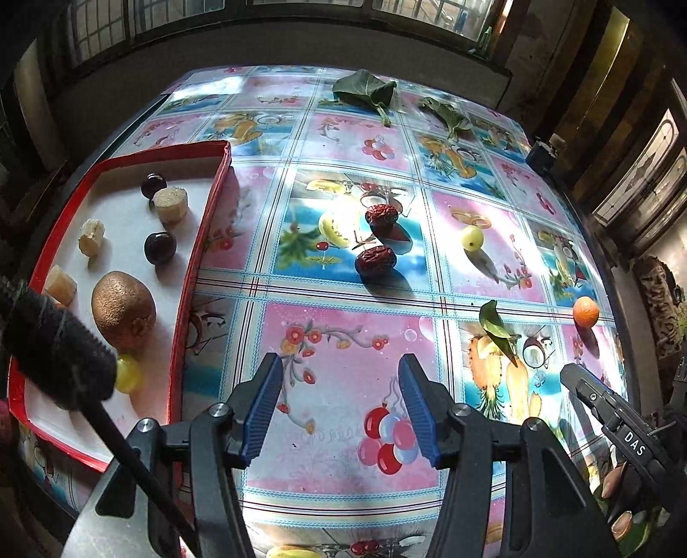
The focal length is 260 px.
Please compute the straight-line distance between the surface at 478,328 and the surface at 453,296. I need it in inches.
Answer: 1.3 in.
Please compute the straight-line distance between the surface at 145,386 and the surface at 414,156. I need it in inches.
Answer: 14.2 in.
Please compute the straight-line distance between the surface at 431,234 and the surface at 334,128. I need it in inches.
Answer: 7.8 in.
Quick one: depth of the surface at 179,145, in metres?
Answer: 0.210 m.
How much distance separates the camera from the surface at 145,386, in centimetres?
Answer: 13.3 cm.
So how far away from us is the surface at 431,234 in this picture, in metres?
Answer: 0.232 m.
